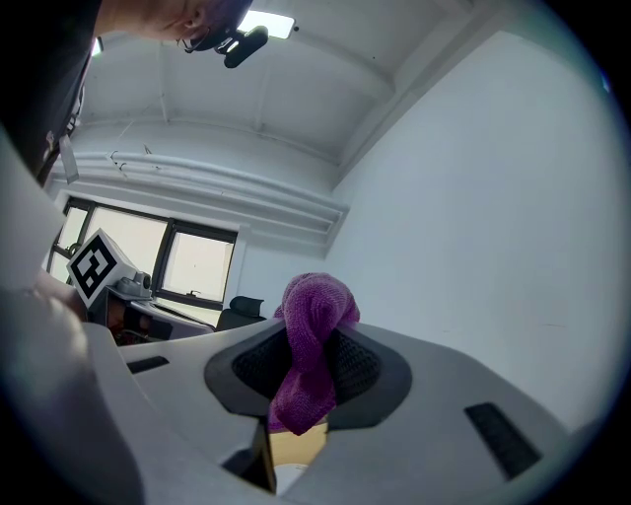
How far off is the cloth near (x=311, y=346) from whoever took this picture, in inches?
3.6in
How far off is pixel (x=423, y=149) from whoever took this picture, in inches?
28.6in
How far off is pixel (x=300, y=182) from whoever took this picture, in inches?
72.8in
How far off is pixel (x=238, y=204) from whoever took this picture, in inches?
60.7in
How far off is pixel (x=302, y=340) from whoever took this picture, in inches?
3.6in
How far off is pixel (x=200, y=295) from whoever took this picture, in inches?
58.6in
